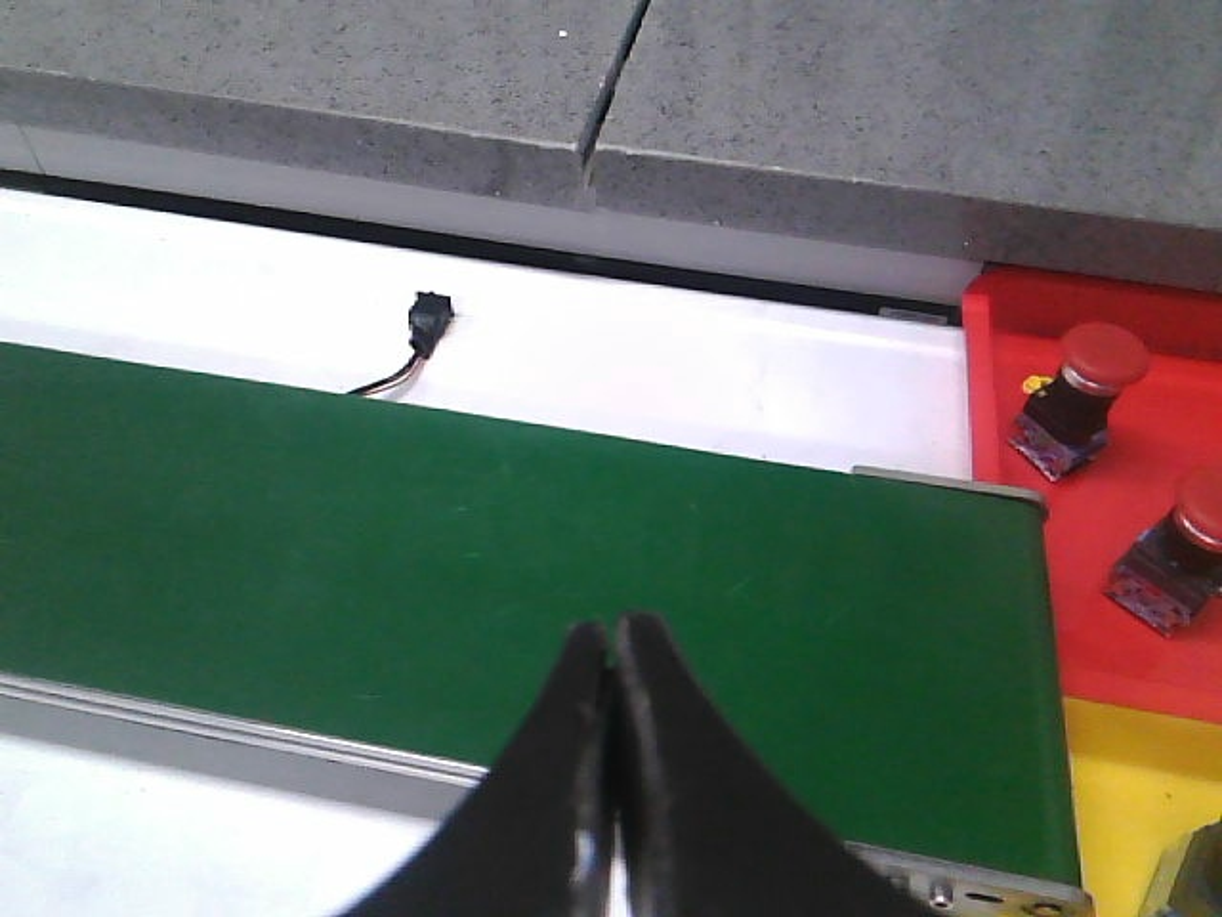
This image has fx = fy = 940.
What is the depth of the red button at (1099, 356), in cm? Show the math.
Actual size: about 3.7 cm
Edges: (1064, 356), (1148, 356)
Size in the image = 1148 - 1064 = 84 px
Depth = focal length * actual size / size in the image = 940 * 3.7 / 84 = 41.4 cm
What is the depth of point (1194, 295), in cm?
49.3
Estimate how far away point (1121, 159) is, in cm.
49.0
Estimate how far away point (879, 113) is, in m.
0.514
